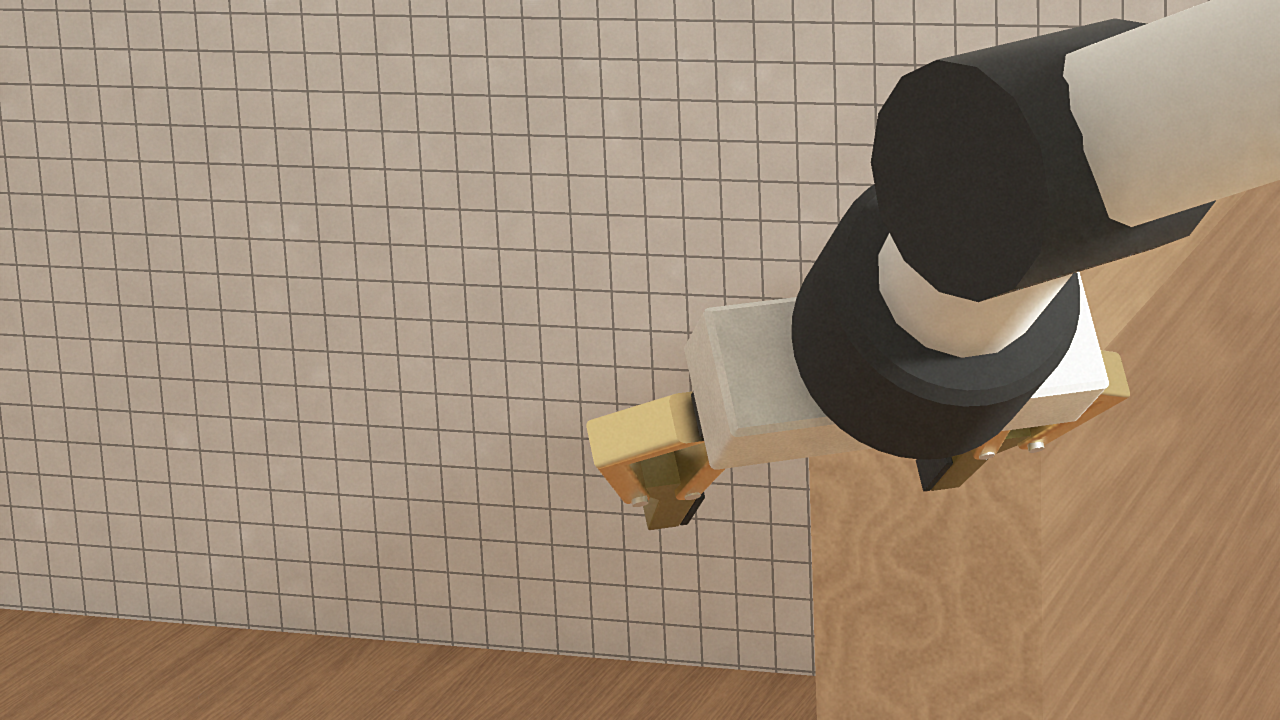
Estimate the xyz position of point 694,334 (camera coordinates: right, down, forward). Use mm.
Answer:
(14, -7, 800)

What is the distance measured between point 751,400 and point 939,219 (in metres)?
0.115

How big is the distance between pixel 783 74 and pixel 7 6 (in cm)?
76.3

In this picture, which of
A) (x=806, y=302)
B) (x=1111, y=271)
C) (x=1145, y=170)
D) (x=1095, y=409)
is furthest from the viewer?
(x=1111, y=271)

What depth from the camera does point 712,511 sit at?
2.870m

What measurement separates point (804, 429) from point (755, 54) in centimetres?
196.5

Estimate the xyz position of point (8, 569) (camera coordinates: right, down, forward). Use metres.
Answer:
(-0.637, 0.211, 3.132)

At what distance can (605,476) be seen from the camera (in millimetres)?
824

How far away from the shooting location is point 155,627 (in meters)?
3.079

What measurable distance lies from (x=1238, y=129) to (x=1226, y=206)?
4.255 ft

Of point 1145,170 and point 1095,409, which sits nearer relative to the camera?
point 1145,170

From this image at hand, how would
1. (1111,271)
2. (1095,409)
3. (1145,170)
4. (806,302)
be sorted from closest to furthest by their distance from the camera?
(1145,170)
(806,302)
(1095,409)
(1111,271)

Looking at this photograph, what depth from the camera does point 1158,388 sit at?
176.8 centimetres

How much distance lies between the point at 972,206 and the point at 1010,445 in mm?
220

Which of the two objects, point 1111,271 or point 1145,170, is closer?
point 1145,170

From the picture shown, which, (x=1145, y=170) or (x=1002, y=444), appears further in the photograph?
(x=1002, y=444)

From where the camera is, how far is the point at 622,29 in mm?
2759

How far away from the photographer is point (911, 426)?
29.97 inches

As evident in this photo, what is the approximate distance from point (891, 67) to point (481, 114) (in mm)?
387

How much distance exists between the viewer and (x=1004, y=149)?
66.0 centimetres

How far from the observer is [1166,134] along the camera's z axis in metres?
0.647

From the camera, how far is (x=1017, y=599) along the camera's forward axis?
1568 millimetres

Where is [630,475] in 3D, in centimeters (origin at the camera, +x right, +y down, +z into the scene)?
(-0.3, 3.1, 82.8)
